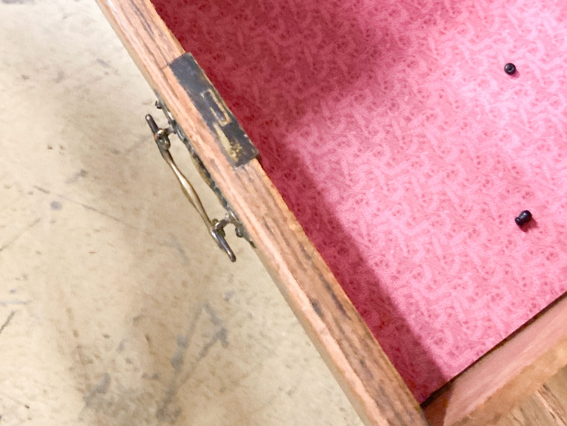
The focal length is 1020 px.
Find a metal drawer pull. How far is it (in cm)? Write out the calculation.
Pixel: (189, 188)
Endpoints: (158, 101), (236, 258)
Apparent size = sqrt((236 - 158)**2 + (258 - 101)**2) = 175 px
True size ~ 10.2 cm
Depth = focal length * true size / apparent size = 1020 * 10.2 / 175 = 59.5 cm
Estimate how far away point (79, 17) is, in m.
0.90
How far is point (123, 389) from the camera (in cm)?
81.2
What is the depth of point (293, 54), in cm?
69.5
